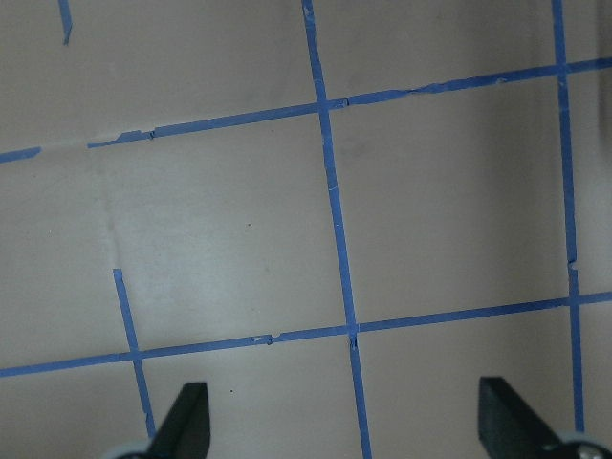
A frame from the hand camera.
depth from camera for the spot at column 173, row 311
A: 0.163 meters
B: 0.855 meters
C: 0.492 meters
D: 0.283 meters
C
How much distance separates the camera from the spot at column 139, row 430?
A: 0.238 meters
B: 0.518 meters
B
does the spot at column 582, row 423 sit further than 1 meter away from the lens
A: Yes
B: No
B
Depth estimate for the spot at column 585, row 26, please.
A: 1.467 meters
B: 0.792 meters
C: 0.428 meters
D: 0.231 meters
C
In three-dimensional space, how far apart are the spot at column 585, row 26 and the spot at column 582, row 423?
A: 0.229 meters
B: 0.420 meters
B
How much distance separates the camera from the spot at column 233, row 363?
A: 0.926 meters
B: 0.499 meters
B
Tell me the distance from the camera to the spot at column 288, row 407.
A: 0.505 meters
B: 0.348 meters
A
